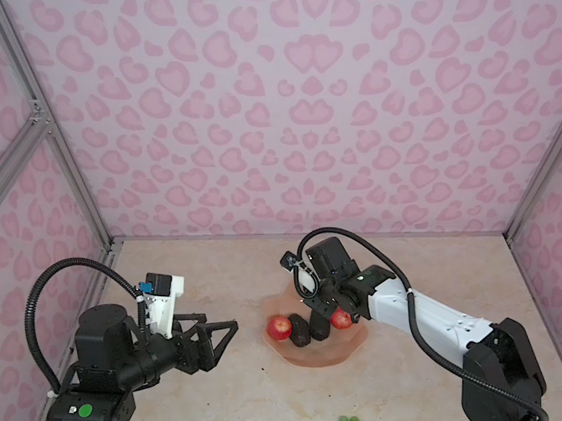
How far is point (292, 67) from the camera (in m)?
0.912
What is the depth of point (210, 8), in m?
0.825
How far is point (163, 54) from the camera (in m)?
0.889
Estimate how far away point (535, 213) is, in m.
1.164
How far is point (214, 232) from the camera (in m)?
1.263
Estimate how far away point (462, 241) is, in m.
1.225
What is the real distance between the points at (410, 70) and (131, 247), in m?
0.860
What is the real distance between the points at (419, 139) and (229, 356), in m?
0.694
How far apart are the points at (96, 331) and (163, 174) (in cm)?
69.0
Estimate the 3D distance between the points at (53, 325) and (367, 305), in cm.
78.1
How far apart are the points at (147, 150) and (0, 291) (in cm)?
45.9
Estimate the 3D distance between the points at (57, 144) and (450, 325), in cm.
95.0
